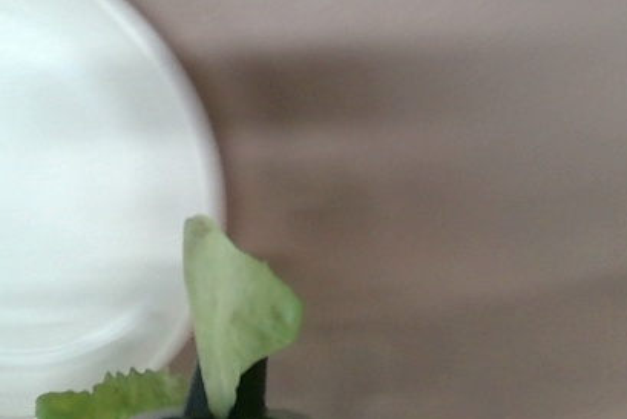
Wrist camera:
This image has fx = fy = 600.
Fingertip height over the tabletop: 86 millimeters
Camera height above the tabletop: 226 millimeters
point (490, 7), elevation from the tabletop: 0 millimeters
